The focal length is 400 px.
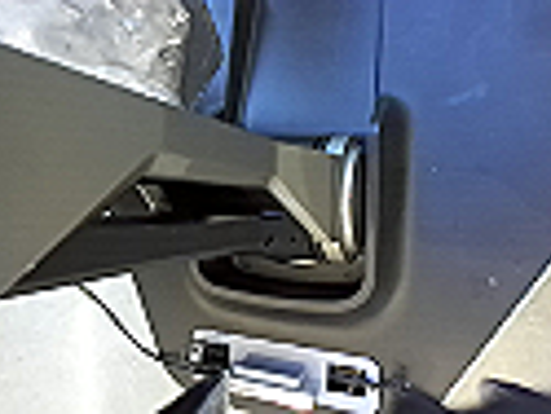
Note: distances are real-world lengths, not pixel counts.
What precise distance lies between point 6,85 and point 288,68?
0.405 meters

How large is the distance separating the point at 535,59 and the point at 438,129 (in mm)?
102

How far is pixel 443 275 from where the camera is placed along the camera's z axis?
35.5 cm

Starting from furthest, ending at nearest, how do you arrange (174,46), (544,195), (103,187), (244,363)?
(244,363) → (544,195) → (174,46) → (103,187)

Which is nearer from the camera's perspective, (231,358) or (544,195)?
(544,195)

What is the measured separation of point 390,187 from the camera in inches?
14.89

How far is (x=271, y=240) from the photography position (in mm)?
304

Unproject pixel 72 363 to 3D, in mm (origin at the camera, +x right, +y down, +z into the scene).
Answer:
(-500, 389, 1015)

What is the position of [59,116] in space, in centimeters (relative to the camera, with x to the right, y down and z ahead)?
(-7.4, -3.1, 14.1)

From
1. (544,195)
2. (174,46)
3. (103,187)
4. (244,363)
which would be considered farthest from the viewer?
(244,363)

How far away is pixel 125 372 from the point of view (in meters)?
0.950

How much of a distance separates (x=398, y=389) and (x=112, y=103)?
34.8cm

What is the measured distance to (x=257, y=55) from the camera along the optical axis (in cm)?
51.5

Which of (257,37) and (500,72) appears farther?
(257,37)

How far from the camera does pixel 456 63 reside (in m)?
0.372

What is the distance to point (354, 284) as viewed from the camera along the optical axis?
0.406m

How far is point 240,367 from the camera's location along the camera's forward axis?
0.444 meters

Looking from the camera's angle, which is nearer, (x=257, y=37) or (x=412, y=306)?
(x=412, y=306)

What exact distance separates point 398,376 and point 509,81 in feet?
0.961

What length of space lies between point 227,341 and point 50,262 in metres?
0.343

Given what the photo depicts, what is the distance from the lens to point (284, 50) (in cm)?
50.3

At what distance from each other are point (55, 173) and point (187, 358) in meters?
0.395

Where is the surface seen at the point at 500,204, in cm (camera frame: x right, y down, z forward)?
(19.9, -0.2, 34.1)
